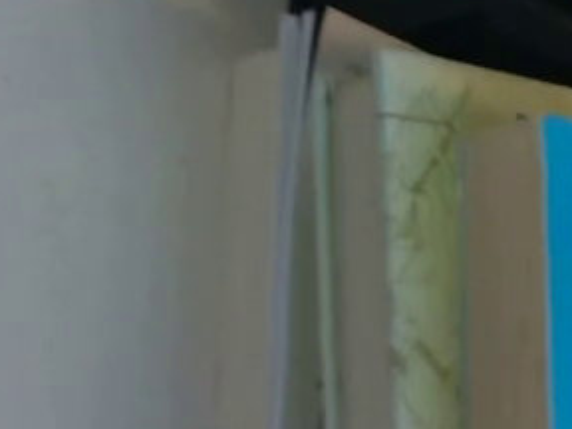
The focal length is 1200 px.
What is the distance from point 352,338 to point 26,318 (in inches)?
3.51

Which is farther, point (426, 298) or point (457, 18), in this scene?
point (457, 18)

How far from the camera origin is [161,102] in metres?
0.358

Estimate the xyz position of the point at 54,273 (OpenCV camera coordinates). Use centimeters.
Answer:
(-6.1, 1.5, 32.3)

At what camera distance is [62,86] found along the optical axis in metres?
0.334

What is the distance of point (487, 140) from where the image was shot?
0.301 meters

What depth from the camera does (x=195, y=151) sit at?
0.364m

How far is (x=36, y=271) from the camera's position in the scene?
1.049 feet

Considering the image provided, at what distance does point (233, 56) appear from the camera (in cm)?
38.1

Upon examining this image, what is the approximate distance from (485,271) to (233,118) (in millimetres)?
116

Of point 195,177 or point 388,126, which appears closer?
point 388,126

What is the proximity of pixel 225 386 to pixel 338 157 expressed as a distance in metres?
0.099

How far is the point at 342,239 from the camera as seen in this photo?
0.284 m

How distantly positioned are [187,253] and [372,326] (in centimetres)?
9.6

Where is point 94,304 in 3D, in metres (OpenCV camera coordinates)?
(-0.051, 0.024, 0.330)

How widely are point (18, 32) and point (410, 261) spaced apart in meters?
0.127

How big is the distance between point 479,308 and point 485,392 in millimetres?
20

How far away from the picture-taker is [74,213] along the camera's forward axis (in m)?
0.331

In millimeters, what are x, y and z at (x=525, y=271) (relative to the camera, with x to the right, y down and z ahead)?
(57, 14, 285)

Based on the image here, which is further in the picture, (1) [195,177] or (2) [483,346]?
(1) [195,177]

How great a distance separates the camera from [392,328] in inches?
10.63
